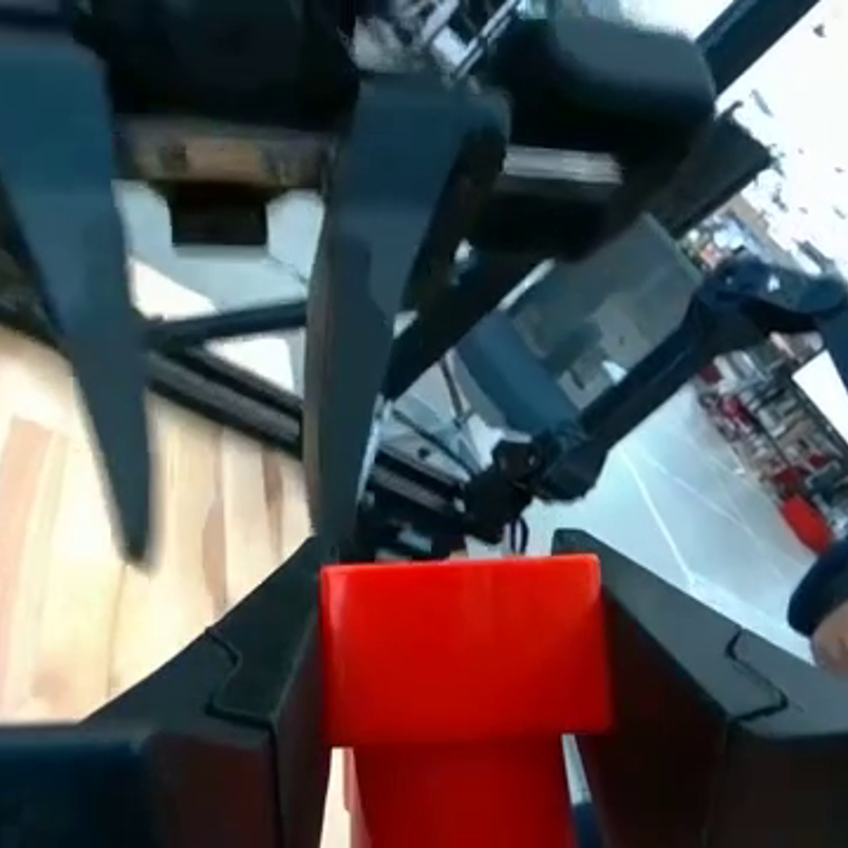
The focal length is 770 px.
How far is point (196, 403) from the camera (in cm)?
68.3
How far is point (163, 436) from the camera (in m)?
0.635
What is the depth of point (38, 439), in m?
0.541
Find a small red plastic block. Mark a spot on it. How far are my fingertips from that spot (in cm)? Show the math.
Where the fingertips would meet: at (451, 565), depth: about 11.0 cm
Small red plastic block: at (462, 660), depth: about 7.8 cm
Forward = object depth - fingertip depth = 7.8 - 11.0 = -3.2 cm
Right of the fingertips: about -0.2 cm
Down from the fingertips: about 0.4 cm
Total distance = sqrt(forward^2 + right^2 + down^2) = sqrt((-3.2)^2 + (-0.2)^2 + 0.4^2) = 3.2 cm
